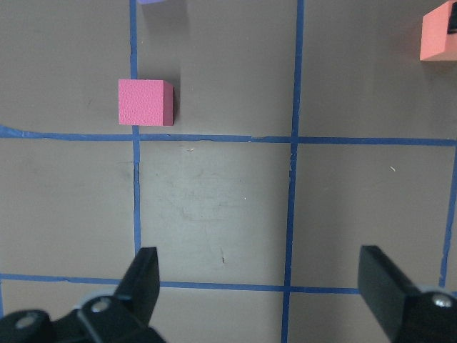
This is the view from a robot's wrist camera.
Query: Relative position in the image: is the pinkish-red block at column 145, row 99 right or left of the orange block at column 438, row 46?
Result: left
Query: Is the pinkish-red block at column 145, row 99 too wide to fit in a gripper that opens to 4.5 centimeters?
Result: yes
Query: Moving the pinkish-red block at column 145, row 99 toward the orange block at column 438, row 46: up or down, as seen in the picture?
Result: up
